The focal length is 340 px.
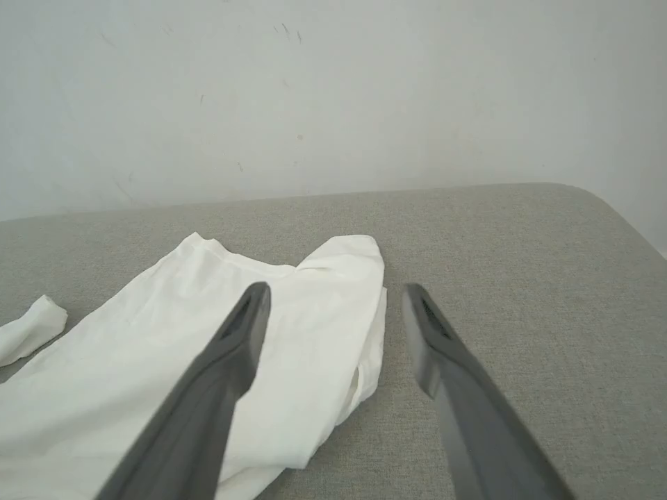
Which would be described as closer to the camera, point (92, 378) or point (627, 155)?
point (92, 378)

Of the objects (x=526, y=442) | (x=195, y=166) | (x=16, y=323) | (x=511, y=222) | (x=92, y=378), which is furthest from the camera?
(x=195, y=166)

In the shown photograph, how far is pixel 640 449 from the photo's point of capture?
224mm

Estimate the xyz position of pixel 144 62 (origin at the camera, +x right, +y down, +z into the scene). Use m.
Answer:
(-0.299, -0.298, 0.536)

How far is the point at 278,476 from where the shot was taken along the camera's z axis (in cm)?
23.3

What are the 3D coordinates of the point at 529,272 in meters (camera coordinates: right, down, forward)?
(0.204, 0.024, 0.353)

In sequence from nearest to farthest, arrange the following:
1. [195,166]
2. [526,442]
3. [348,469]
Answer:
[526,442] → [348,469] → [195,166]

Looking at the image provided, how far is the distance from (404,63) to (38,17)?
56.1cm

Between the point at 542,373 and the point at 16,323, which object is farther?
the point at 16,323

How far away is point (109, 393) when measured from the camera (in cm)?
27.3

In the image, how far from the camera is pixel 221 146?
2.052 feet

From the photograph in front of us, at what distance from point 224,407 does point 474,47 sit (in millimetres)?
582

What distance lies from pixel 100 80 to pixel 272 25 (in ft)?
1.010

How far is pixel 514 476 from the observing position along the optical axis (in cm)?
5.8

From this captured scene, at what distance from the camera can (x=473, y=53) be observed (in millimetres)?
498

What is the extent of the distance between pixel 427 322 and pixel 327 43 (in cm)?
52.4

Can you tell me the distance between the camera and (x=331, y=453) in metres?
0.245

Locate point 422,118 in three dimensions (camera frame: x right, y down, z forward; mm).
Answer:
(148, -219, 567)

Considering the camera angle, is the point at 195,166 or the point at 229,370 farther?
the point at 195,166

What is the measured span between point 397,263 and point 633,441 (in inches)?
9.29

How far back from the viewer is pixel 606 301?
0.320 m

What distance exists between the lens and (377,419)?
257 mm

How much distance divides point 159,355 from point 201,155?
446 mm
